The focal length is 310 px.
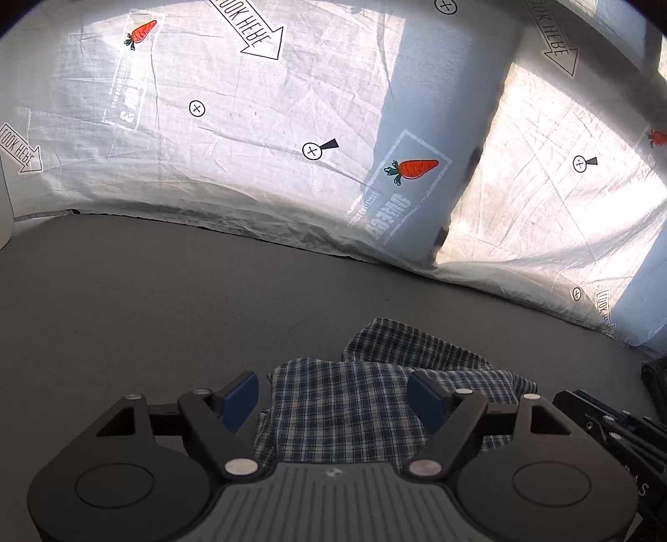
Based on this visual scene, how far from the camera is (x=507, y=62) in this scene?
26.3 centimetres

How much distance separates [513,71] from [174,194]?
550mm

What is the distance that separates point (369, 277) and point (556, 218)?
1.091ft

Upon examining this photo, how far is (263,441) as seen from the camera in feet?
0.728

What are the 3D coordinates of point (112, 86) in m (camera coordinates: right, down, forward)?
(-0.351, -0.341, 0.310)

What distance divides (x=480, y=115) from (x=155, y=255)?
0.488 meters

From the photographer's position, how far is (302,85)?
328 millimetres

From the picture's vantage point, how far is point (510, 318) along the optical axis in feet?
1.536

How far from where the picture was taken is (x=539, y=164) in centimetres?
34.9

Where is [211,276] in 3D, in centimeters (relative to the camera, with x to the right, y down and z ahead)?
(-15.9, -3.1, 38.6)

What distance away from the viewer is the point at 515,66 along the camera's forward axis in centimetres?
26.4

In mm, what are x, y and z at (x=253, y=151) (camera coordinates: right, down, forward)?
(-114, -212, 401)

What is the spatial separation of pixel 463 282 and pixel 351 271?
195 millimetres

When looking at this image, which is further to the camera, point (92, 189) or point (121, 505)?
point (92, 189)

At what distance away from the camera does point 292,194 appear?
0.446m

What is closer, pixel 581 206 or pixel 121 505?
pixel 121 505

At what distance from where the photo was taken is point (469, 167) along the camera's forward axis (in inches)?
14.81

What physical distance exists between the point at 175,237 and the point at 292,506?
475 millimetres

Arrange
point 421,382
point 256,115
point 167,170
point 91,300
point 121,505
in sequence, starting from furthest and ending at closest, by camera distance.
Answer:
point 167,170 > point 256,115 > point 91,300 > point 421,382 > point 121,505

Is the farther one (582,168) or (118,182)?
(118,182)

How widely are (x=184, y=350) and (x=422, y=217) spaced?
365 mm

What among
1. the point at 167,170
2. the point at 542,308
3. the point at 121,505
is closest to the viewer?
the point at 121,505

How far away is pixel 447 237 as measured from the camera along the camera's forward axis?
45.6 centimetres
